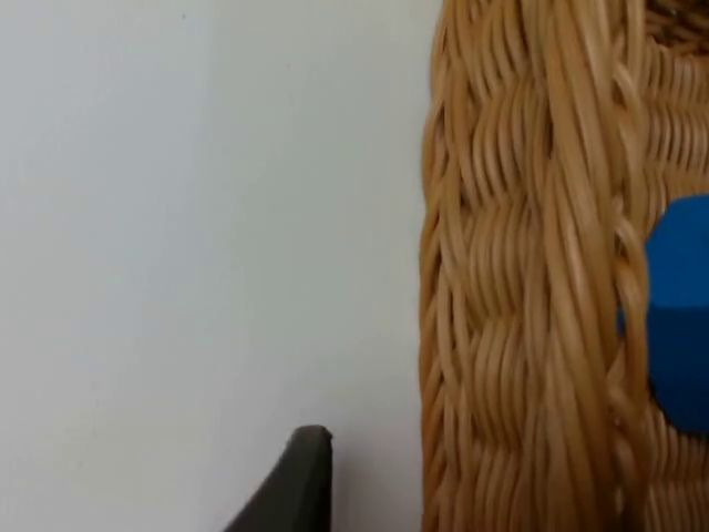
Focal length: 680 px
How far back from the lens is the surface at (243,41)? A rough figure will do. Roughly 15 cm from the viewpoint.
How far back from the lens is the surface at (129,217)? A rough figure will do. Roughly 13 cm from the viewpoint.
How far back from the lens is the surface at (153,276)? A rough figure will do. Roughly 13 cm from the viewpoint.
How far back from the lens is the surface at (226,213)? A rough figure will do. Roughly 14 cm from the viewpoint.
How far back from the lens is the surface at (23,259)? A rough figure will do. Roughly 12 cm from the viewpoint.
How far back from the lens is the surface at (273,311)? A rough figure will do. Roughly 15 cm from the viewpoint.
